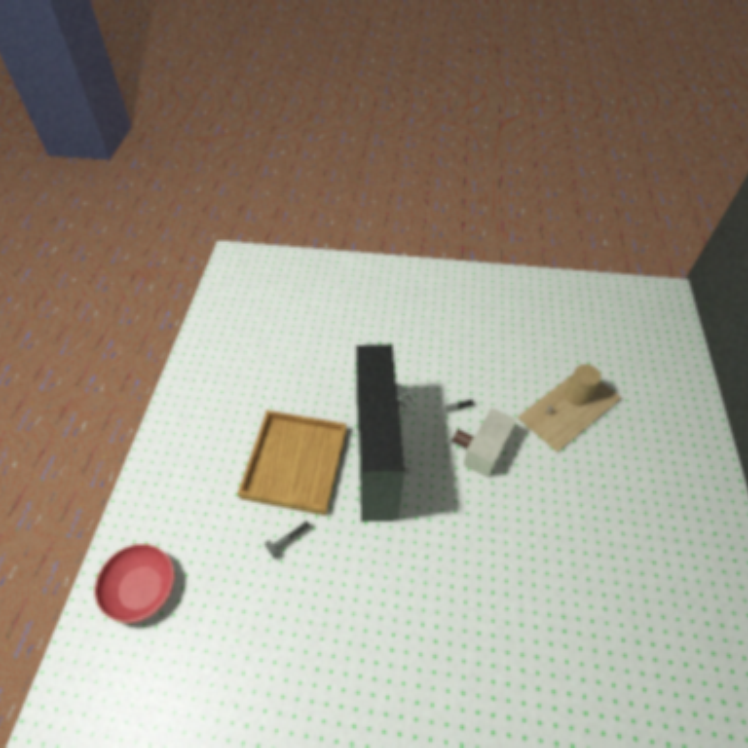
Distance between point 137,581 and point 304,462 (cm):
31.4 cm
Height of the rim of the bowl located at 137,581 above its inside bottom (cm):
3.0 cm
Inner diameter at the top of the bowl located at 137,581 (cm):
10.8 cm
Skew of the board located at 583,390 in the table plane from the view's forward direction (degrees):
49 deg
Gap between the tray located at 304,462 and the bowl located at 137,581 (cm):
13.8 cm
